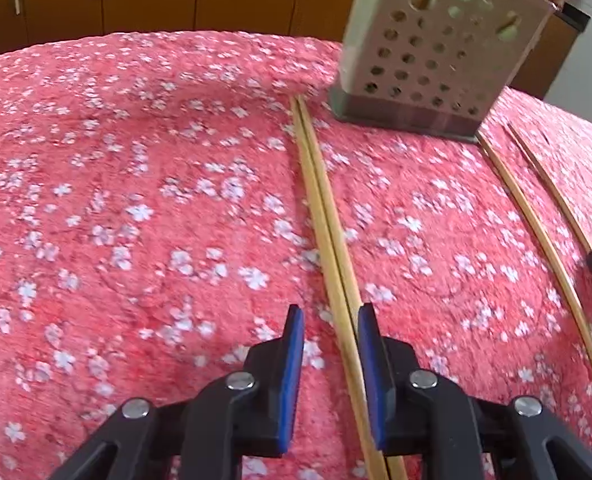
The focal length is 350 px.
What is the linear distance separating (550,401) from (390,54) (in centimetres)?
22.9

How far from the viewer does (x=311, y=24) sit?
1166 mm

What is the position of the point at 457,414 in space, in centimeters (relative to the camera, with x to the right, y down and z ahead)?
(3.4, 3.9, 6.2)

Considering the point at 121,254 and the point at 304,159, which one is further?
the point at 304,159

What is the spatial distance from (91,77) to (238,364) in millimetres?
263

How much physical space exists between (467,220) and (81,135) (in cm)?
25.6

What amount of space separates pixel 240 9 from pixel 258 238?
49.64 inches

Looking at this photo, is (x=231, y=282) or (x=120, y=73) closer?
(x=231, y=282)

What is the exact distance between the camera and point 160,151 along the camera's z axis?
0.191m

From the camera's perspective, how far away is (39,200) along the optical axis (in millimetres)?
155

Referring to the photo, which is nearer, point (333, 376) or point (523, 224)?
point (333, 376)

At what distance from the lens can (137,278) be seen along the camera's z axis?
0.141m

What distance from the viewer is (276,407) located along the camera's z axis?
73 mm

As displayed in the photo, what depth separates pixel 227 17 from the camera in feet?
3.571

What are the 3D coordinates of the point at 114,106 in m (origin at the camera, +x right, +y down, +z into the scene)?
(-0.134, -0.094, 0.213)

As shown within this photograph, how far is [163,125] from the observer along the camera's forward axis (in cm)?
20.7

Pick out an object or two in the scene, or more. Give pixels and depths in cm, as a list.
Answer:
- pink floral tablecloth (80,201): 16.0 cm
- perforated metal utensil holder (437,55): 19.4 cm

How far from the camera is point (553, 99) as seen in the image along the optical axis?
1.460 metres
